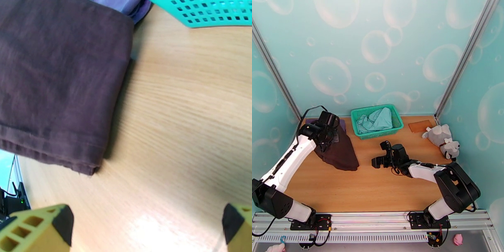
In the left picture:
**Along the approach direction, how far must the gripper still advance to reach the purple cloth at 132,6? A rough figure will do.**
28 centimeters.

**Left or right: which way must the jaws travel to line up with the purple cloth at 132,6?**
Left.

